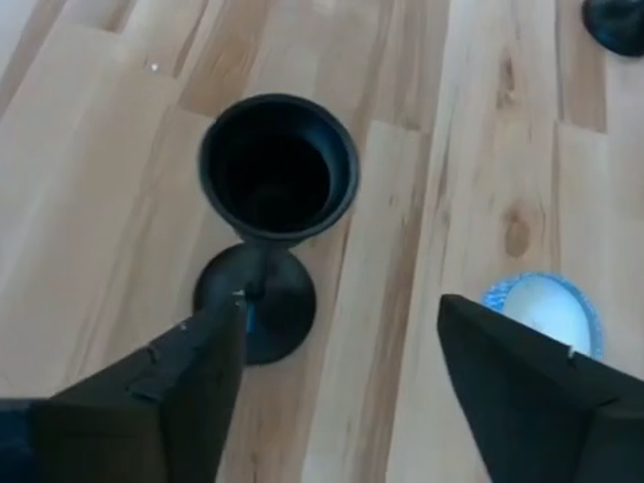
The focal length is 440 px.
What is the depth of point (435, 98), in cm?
31.1
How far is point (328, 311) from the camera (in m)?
0.25
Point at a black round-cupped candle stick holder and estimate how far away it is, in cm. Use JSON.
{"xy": [277, 121], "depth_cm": 9.3}
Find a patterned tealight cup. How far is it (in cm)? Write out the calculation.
Pixel: (535, 297)
Edge pixels: (501, 280), (601, 329)
Size in the image = sqrt((601 - 501)^2 + (329 - 280)^2) = 111 px
True size: about 6.0 cm
Depth = focal length * true size / size in the image = 440 * 6.0 / 111 = 23.8 cm
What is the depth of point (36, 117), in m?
0.27
